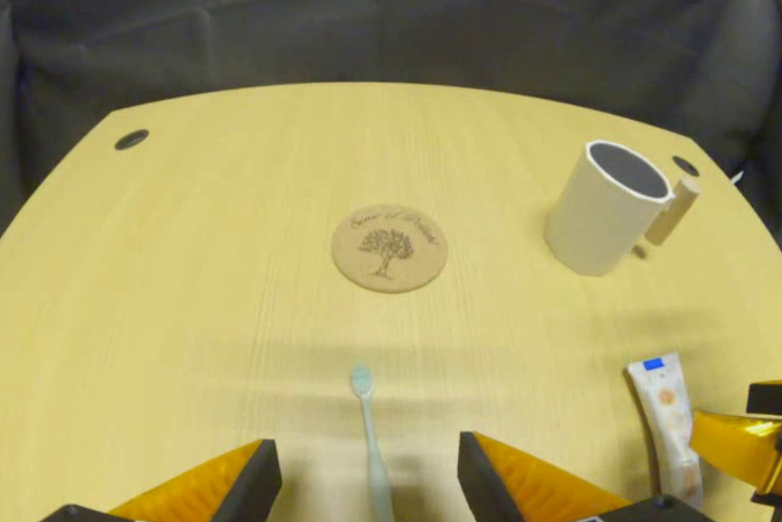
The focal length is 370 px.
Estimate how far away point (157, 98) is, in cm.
50.0
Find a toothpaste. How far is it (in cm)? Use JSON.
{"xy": [654, 372], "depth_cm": 20.0}
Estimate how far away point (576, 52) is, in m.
0.401
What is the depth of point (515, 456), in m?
0.117
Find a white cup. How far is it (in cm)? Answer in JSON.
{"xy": [618, 192], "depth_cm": 20.7}
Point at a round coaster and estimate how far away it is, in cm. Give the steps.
Position in the image: (392, 244)
Endpoints: (331, 248), (446, 248)
Span in pixels = 446 − 331 = 115 px
Real span ≈ 9.1 cm
Depth = focal length × real span ÷ span in pixels = 370 × 9.1 ÷ 115 = 29.3 cm
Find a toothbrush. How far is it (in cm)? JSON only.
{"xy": [365, 390], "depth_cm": 21.7}
